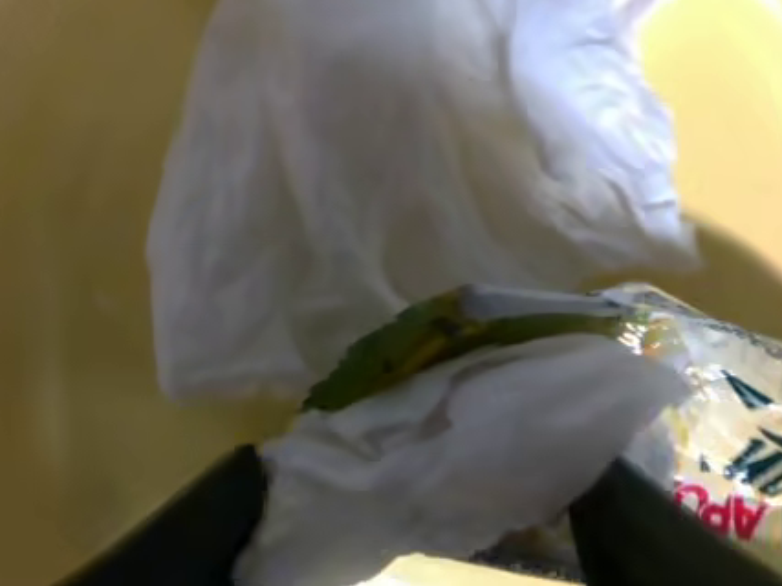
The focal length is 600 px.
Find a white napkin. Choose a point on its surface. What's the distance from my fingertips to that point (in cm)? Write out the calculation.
Where the fingertips would meet: at (409, 476), depth ≈ 9.5 cm
White napkin: at (453, 462), depth ≈ 7.8 cm
Ahead = object depth - fingertip depth = 7.8 - 9.5 = -1.7 cm
Right of the fingertips ≈ 0.6 cm
Down from the fingertips ≈ -0.8 cm
Distance = √(ahead² + right² + down²) = √((-1.7)² + 0.6² + (-0.8)²) = 2.0 cm
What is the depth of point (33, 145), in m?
0.088
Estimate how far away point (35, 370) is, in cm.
9.3
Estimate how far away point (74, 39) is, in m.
0.088
